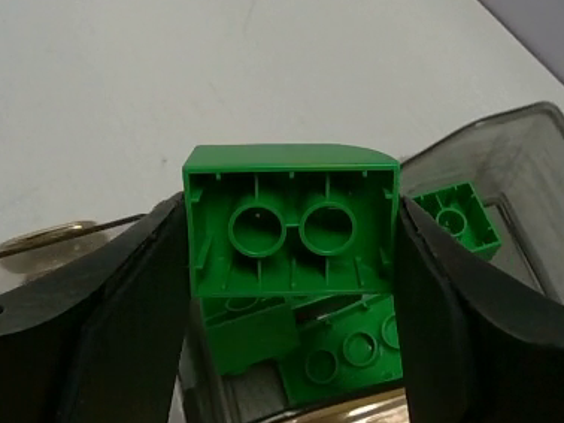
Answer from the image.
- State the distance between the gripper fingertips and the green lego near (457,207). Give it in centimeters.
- Around 12.3 centimeters to the green lego near (457,207).
